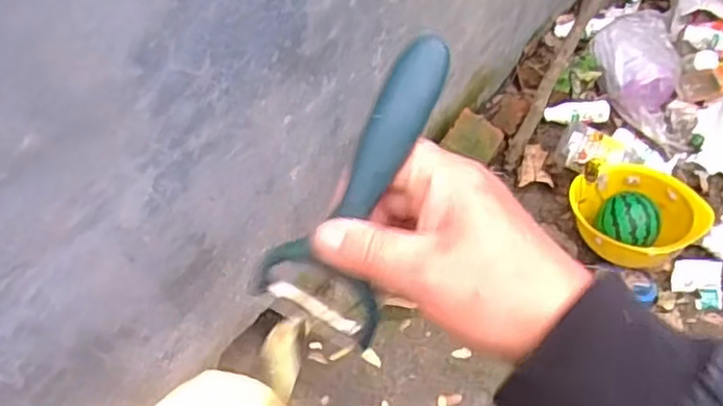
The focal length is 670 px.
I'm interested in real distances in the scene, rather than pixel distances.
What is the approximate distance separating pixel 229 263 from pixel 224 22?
0.43 m

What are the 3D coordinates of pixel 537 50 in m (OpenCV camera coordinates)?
(0.426, -0.370, 1.637)

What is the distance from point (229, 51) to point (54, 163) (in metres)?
0.22

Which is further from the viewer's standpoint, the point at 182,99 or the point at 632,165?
the point at 632,165

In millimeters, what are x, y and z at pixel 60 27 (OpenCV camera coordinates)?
(-256, -150, 575)

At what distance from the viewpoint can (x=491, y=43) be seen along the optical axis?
1.39 meters

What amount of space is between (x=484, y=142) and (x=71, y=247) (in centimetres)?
86.0

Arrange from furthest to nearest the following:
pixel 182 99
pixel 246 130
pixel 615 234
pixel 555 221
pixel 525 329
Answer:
pixel 555 221 → pixel 615 234 → pixel 246 130 → pixel 182 99 → pixel 525 329

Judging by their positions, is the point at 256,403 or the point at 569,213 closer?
the point at 256,403

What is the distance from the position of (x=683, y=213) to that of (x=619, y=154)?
18.2 cm

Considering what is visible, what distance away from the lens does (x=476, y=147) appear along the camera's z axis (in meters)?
1.38

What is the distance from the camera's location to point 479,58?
4.568 ft

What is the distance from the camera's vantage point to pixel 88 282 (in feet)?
2.67

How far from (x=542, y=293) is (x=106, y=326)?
0.77 meters

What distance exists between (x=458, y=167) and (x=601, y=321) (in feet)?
0.26

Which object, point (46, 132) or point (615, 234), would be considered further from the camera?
point (615, 234)

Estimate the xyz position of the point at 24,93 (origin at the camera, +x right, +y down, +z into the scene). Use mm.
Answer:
(-291, -95, 583)

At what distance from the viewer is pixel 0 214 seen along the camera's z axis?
2.110 ft

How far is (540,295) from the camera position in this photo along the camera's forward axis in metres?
0.25

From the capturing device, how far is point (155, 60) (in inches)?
27.16

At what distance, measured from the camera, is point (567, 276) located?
0.25 m

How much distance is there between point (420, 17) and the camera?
1081 millimetres

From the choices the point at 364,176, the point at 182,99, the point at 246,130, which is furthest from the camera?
the point at 246,130
